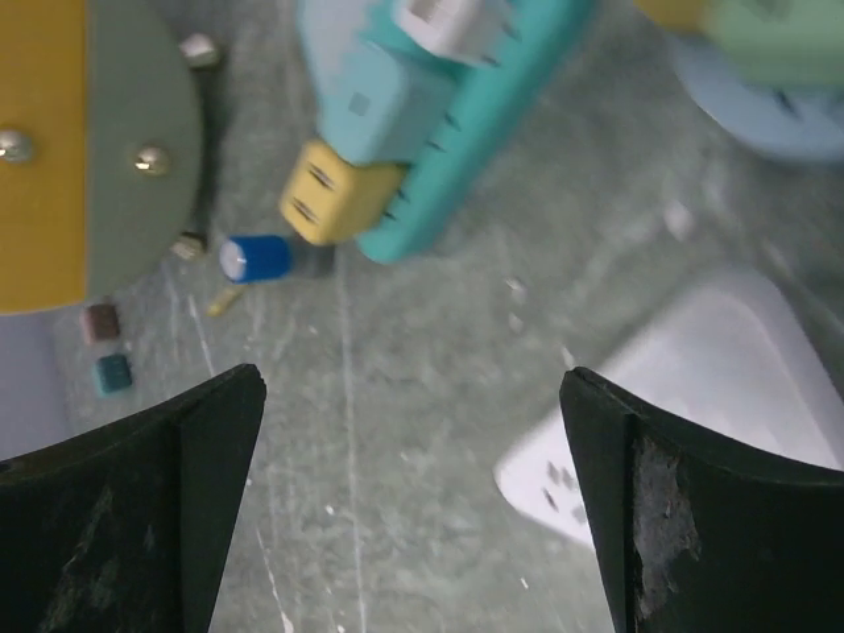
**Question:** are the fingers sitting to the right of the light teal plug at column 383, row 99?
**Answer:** Yes

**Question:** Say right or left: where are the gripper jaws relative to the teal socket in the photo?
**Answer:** Left

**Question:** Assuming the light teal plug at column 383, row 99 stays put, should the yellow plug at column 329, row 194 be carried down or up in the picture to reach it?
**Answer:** Up

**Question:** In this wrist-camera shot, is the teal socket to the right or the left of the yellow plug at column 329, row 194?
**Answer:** Right

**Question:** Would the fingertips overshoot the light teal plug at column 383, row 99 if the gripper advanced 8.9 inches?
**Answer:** Yes

